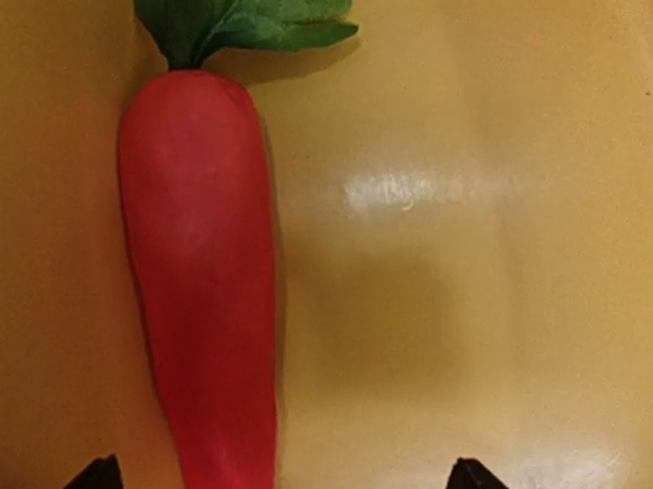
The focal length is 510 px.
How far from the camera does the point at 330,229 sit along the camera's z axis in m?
0.16

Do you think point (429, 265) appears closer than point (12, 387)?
No

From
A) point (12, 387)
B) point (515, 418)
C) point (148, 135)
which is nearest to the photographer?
point (12, 387)

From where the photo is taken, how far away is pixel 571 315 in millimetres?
147

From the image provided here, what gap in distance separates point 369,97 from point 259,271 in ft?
0.22

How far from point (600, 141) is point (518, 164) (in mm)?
30

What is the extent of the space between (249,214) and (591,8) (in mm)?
134

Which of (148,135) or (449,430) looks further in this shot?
(449,430)

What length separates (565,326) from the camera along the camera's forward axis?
147mm

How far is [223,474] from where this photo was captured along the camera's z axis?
0.14m

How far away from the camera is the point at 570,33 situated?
147 mm

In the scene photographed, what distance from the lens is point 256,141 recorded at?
0.439 feet

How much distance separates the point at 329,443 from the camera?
0.518ft

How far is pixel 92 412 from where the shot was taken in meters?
0.11

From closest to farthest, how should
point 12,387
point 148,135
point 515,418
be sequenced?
point 12,387
point 148,135
point 515,418

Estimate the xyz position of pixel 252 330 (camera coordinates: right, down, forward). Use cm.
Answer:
(-2.0, 2.3, 13.5)

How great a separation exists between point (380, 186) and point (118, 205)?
3.08 inches

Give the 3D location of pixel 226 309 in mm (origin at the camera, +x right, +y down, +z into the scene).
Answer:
(-26, 17, 132)

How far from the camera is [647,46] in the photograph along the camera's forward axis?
14.3cm

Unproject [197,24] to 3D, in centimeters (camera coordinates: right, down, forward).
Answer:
(-3.5, -6.1, 12.8)

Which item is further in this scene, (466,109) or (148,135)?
(466,109)

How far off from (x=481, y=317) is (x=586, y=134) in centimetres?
6.8

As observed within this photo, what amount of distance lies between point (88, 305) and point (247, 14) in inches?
3.70
